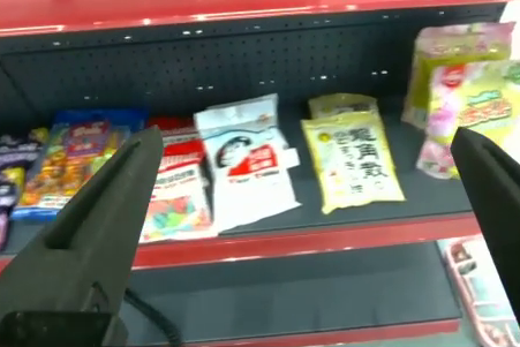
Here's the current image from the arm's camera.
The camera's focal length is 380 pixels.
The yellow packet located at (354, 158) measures 0.134m across.
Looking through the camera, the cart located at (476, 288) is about 0.958m away.
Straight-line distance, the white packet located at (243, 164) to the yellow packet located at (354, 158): 0.188m.
